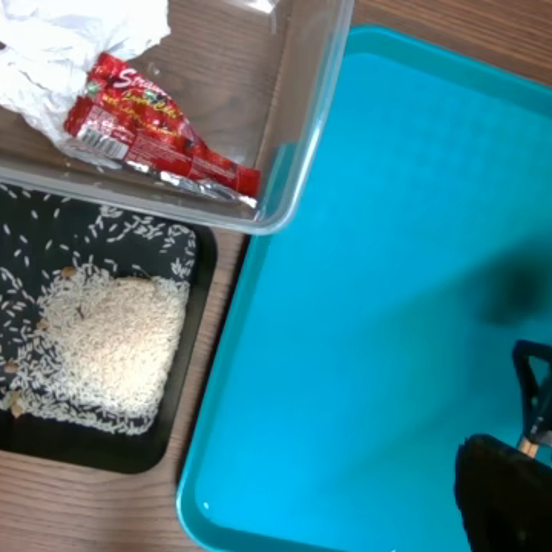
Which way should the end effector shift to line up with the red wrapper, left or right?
Left.
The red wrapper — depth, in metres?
0.33 m.
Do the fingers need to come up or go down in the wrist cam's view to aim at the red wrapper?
Up.
